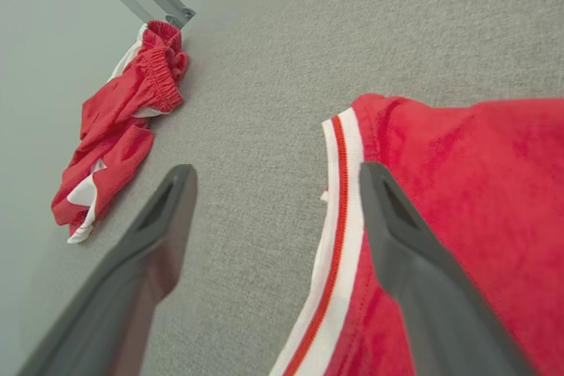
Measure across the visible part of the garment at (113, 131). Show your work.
Real span ≈ 25.1 cm
Edges: (56, 219), (179, 31)
Span in the image = sqrt((179 - 56)^2 + (219 - 31)^2) = 225 px
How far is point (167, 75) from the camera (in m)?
0.383
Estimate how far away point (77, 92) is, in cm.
86.7
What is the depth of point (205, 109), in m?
0.360
